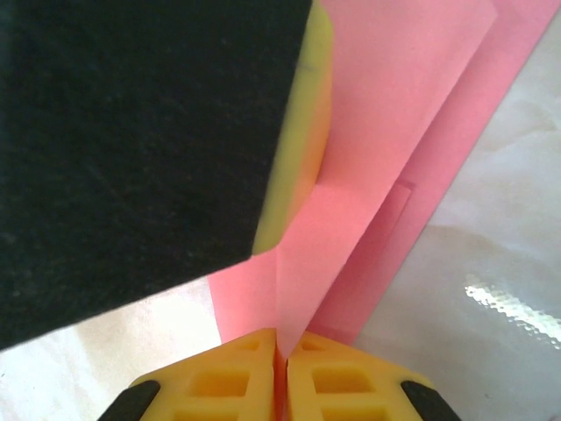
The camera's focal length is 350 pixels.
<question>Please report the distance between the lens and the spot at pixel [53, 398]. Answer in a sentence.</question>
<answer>The spot at pixel [53, 398] is at a depth of 5 inches.</answer>
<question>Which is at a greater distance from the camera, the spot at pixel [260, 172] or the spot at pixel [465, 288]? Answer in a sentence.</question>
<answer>Of the spot at pixel [260, 172] and the spot at pixel [465, 288], the more remote from the camera is the spot at pixel [465, 288].</answer>
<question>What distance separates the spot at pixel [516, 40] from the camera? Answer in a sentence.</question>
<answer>The camera is separated from the spot at pixel [516, 40] by 3 inches.</answer>
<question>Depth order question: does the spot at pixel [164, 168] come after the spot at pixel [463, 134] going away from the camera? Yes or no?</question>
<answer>no</answer>
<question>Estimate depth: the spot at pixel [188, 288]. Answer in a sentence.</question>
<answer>The distance from the camera to the spot at pixel [188, 288] is 4 inches.</answer>
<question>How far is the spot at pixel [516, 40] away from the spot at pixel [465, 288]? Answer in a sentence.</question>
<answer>The spot at pixel [465, 288] lies at a distance from the spot at pixel [516, 40] of about 2 inches.</answer>
